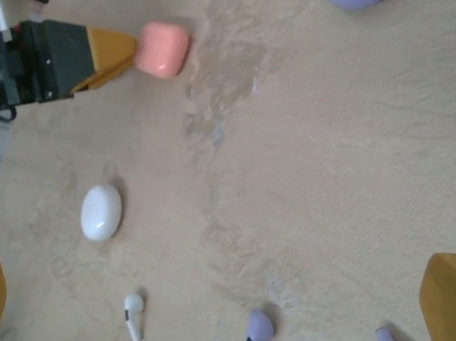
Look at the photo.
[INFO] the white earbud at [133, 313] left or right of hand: left
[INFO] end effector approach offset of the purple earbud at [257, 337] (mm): 73
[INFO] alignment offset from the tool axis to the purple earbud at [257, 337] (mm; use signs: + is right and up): [23, -123]
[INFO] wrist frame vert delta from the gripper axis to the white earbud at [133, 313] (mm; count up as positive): -191
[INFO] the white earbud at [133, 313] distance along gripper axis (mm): 140
